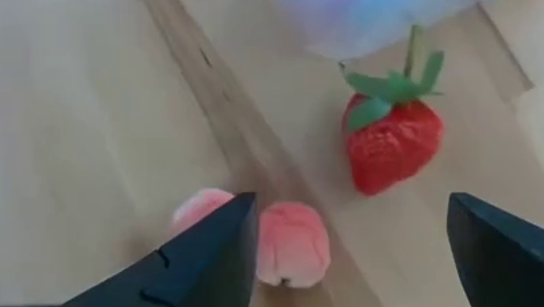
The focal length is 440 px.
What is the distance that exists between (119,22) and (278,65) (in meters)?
0.06

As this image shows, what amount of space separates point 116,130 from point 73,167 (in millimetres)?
18

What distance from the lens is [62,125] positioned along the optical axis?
159 millimetres

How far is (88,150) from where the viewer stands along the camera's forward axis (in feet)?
0.52

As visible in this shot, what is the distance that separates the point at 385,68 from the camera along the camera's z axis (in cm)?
15.4

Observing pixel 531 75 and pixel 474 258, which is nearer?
pixel 474 258

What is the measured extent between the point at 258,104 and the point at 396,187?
2.20 inches

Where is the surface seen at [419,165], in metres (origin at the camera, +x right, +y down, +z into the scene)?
(0.046, 0.004, 0.134)

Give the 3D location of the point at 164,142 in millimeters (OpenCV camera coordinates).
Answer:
(-36, -4, 156)

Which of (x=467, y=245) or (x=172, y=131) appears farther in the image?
(x=172, y=131)

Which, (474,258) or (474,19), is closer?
(474,258)

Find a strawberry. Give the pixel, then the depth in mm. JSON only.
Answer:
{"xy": [389, 138], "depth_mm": 126}

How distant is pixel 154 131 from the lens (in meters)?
0.16

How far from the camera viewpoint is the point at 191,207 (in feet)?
0.44

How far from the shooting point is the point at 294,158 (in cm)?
15.2

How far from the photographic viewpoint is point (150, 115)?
157 millimetres

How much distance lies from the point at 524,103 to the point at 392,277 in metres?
0.08

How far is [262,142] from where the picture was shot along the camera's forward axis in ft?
0.50
